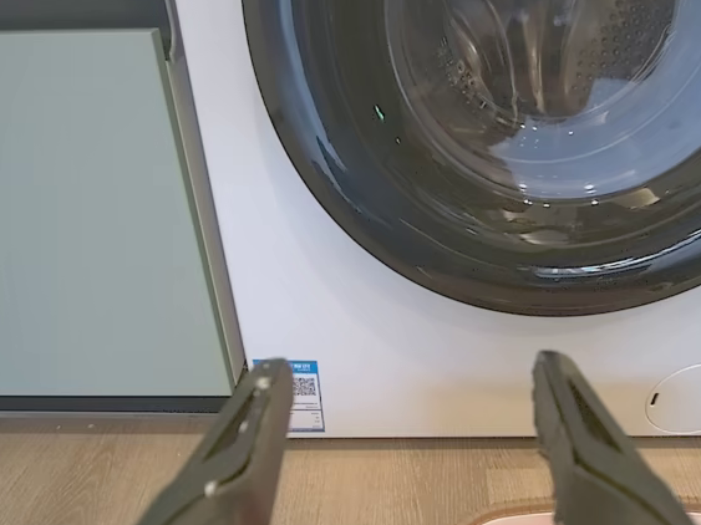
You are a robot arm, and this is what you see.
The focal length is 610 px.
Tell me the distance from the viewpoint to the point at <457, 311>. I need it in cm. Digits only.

58.3

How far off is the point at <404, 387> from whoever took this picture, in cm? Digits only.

64.9

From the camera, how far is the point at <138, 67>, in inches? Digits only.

19.5

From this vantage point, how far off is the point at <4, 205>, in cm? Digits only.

57.7

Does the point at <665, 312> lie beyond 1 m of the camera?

nope

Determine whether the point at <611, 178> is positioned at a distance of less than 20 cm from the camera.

nope

